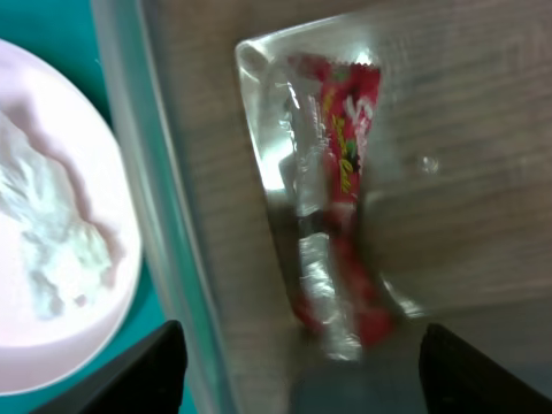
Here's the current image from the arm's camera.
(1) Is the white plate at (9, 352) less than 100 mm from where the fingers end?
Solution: No.
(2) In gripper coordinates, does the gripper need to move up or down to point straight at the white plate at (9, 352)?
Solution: Down.
